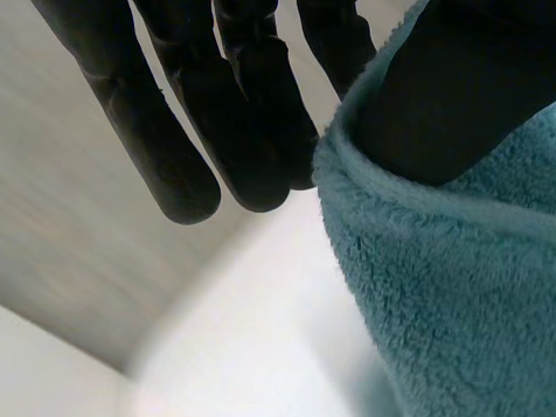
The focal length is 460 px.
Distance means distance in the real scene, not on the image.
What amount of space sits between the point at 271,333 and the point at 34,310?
0.325 metres

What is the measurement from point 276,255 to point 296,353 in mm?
162

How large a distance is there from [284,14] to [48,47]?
0.864ft

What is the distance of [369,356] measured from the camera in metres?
0.310

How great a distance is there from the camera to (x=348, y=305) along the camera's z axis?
14.25 inches

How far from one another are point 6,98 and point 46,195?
11.0 centimetres

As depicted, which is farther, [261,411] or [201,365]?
[201,365]

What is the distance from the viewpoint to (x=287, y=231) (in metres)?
0.536

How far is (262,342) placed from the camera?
42.0 cm

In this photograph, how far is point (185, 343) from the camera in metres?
0.549

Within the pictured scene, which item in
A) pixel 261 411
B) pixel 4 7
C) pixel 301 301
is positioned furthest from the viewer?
pixel 4 7

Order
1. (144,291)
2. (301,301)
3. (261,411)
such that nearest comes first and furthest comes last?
(261,411), (301,301), (144,291)

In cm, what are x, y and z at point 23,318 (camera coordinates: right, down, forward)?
(-30.5, 13.3, 56.8)

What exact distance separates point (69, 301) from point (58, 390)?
0.397 feet

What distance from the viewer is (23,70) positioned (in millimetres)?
505

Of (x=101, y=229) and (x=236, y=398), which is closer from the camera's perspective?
(x=236, y=398)

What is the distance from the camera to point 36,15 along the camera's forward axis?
0.496 metres

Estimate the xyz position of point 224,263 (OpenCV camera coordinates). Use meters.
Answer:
(-0.070, 0.073, 0.614)

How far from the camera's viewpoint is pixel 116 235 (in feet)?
1.879

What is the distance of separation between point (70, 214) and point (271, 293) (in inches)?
10.38

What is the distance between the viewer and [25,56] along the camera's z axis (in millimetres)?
503

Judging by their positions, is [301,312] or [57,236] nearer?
[301,312]

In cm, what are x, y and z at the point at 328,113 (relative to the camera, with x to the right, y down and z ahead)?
(6.7, -12.4, 60.0)
